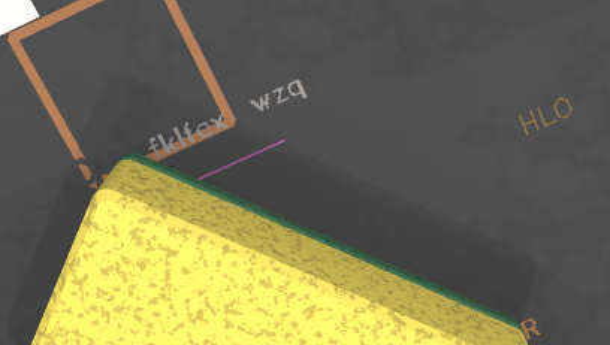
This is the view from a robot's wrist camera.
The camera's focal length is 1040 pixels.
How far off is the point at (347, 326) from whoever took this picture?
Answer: 24.0 centimeters.
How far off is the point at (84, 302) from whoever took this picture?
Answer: 24.0 centimeters.
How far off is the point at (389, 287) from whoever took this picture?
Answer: 25.4 centimeters.
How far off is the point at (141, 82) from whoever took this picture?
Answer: 26.1 centimeters.
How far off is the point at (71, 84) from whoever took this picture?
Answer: 26.2 centimeters.
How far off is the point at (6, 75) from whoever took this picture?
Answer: 26.2 centimeters.
